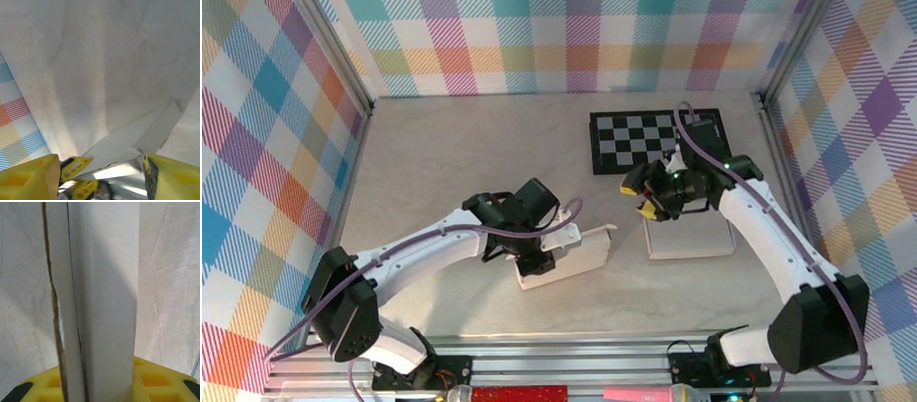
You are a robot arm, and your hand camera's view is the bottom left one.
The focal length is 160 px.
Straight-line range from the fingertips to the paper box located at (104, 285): 5.7 cm.
